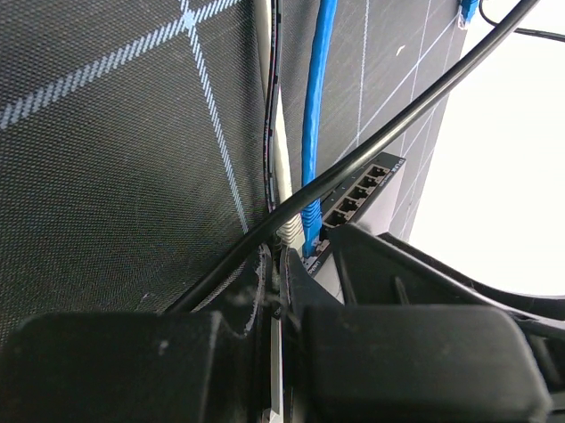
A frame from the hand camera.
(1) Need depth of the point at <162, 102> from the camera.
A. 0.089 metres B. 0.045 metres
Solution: A
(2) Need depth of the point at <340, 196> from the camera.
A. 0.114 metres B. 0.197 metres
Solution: B
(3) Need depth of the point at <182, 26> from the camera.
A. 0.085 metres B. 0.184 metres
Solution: A
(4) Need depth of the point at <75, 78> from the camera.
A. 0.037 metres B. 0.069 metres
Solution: B
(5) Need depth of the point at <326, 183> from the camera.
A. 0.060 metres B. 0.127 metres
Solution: B
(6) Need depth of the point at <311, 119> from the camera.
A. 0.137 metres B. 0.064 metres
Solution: A
